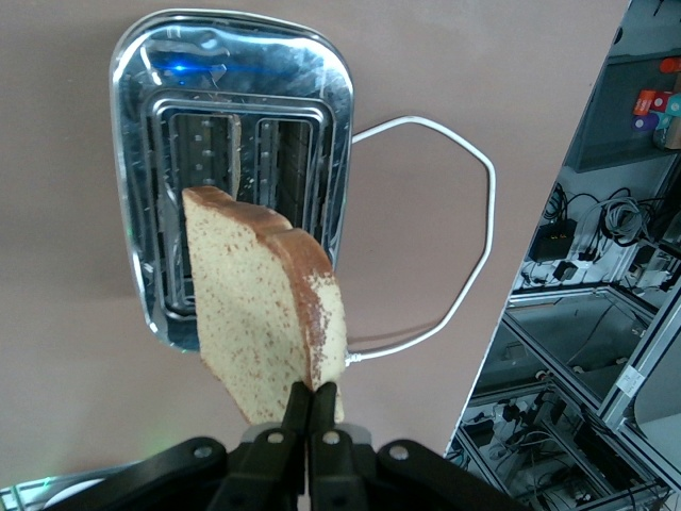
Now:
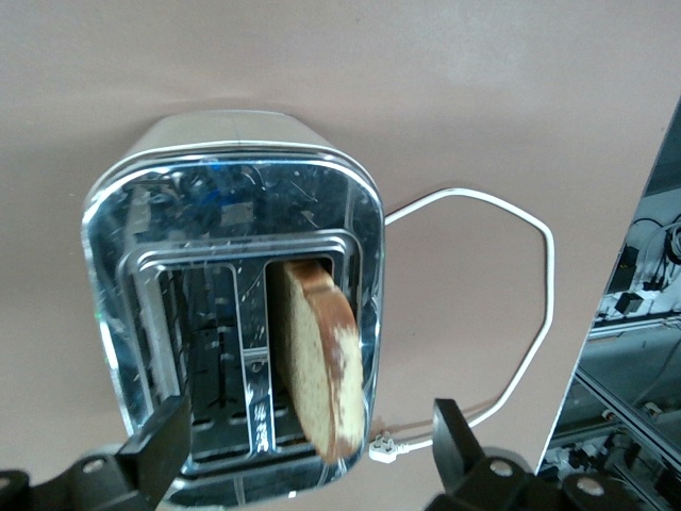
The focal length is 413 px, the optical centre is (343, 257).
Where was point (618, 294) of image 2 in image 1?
[557, 262]
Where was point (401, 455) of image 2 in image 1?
[354, 362]
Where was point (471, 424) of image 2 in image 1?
[416, 340]
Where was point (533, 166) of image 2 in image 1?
[482, 105]
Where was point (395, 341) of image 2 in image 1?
[354, 255]
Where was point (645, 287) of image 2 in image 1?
[580, 257]
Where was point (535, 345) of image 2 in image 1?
[475, 272]
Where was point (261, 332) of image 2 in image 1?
[250, 183]
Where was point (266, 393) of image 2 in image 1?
hidden
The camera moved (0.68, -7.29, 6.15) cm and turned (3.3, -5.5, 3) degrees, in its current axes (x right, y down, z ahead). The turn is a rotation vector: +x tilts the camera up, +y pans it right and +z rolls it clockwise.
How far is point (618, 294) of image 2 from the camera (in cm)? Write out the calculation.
In image 1: (557, 262)
Lens distortion: small
Without the rotation = (557, 262) rotated by (-3.3, 5.5, -3) degrees = (611, 274)
Disparity in y = 274 − 294 = -20 px
Pixels from centre = 274 − 257 = 17 px
Depth = (focal length × move down − pixels from centre × move ahead) / disparity = (413 × (-7.29) − 17 × 6.15) / (-20) = (-3010.77 − 104.55) / (-20) = -3115.32 / (-20) = 155.8 cm
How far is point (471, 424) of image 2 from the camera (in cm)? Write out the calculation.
In image 1: (416, 340)
Lens distortion: small
Without the rotation = (416, 340) rotated by (-3.3, 5.5, -3) degrees = (464, 362)
Disparity in y = 362 − 424 = -62 px
Pixels from centre = 362 − 257 = 105 px
Depth = (focal length × move down − pixels from centre × move ahead) / disparity = (413 × (-7.29) − 105 × 6.15) / (-62) = (-3010.77 − 645.75) / (-62) = -3656.52 / (-62) = 59.0 cm
